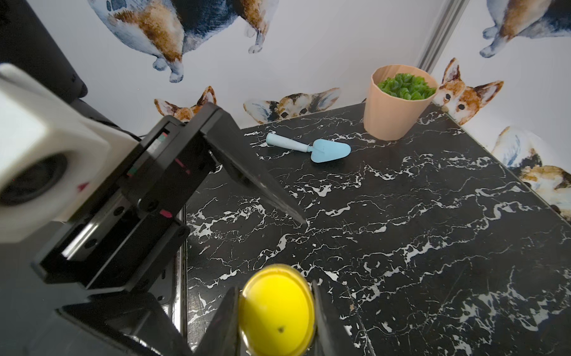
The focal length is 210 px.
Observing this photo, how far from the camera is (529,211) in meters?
0.421

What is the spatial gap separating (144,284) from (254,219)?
285 millimetres

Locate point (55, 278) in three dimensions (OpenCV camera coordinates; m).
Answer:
(-0.103, 0.042, 0.092)

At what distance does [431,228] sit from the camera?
403 millimetres

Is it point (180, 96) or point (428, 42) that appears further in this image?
point (428, 42)

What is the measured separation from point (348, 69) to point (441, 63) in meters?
0.262

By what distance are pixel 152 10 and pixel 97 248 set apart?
44.4 cm

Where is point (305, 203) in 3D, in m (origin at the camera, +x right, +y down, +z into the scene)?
(0.040, 0.049, 0.432)

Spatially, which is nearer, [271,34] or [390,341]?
[390,341]

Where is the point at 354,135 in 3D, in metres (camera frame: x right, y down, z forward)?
(0.174, -0.100, 0.540)

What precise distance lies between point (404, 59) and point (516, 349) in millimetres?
610

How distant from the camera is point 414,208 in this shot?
425mm

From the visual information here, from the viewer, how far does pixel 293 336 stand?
0.254 ft

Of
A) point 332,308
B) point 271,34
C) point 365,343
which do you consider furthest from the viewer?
point 271,34

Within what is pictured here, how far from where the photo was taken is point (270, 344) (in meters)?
0.077

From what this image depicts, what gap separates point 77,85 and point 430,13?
70.3cm

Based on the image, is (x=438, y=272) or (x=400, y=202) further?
(x=400, y=202)

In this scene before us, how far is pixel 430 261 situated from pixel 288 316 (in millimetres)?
389

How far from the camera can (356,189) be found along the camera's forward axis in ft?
1.481

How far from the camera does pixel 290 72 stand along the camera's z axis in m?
0.538

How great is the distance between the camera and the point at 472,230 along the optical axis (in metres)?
0.399

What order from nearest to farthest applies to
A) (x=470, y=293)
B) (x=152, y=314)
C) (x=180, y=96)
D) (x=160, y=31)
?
(x=152, y=314)
(x=470, y=293)
(x=160, y=31)
(x=180, y=96)

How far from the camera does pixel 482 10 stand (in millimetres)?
482
